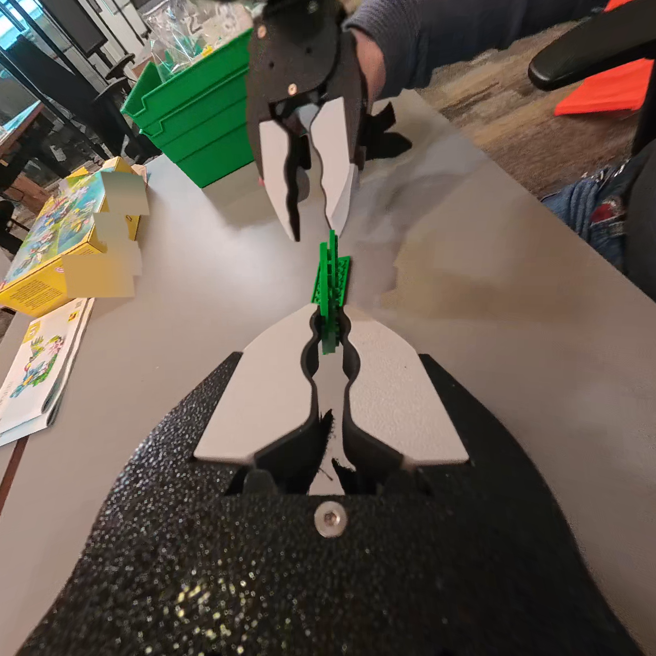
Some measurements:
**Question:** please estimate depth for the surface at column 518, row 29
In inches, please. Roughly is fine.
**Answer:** Roughly 10 inches.

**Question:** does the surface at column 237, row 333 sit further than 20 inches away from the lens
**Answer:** no

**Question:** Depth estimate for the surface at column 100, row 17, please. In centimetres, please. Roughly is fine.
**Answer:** 317 centimetres, roughly.

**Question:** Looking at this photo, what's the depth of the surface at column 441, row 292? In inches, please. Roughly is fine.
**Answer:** 9 inches, roughly.

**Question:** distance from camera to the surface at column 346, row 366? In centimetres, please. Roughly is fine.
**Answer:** Estimated at 11 centimetres.

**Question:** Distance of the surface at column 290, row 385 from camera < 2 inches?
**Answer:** no

